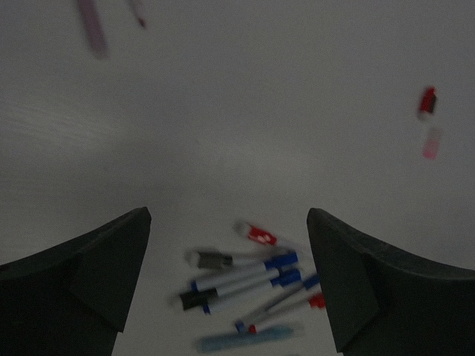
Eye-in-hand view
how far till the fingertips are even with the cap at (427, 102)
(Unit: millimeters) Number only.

216

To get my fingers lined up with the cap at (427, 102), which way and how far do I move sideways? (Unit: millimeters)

237 right

